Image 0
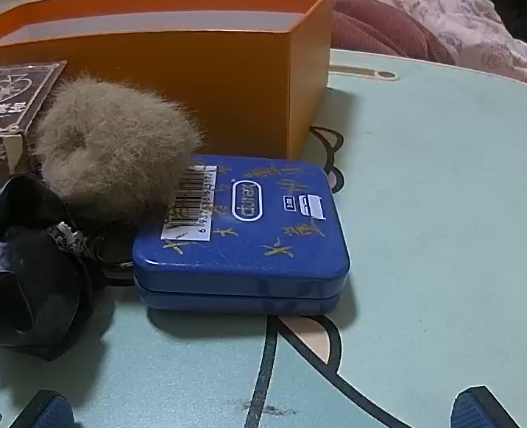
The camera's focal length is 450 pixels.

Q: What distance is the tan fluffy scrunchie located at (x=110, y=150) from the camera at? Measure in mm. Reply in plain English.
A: Close to 130 mm.
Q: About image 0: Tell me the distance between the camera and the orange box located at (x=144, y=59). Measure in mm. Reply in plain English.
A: That's 171 mm.
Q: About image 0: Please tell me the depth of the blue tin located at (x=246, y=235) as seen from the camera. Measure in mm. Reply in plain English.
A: The depth is 137 mm.
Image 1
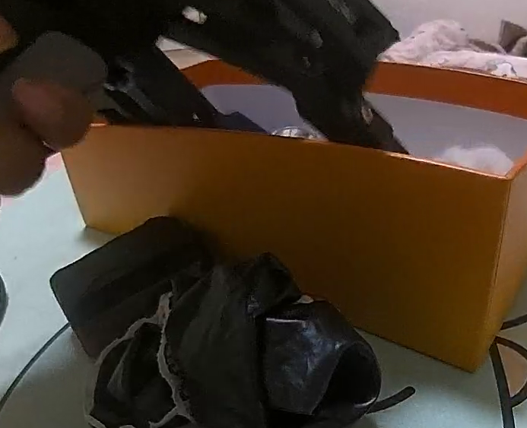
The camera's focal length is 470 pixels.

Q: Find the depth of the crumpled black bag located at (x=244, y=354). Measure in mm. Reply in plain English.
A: Somewhere near 99 mm.
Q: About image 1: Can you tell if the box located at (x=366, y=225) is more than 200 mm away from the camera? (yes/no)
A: No.
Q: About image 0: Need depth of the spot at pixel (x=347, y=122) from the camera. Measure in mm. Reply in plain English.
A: The depth is 246 mm.
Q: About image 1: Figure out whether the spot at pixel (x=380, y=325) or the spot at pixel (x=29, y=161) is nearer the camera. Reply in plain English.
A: the spot at pixel (x=29, y=161)
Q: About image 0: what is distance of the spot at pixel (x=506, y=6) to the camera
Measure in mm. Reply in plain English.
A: Somewhere near 987 mm.
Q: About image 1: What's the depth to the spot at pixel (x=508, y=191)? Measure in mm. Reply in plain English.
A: Estimated at 99 mm.
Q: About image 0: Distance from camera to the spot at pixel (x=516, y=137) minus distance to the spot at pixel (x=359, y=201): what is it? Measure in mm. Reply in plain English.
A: It's 55 mm deeper.
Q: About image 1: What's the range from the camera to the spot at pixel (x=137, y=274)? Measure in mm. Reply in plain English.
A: 159 mm or so.
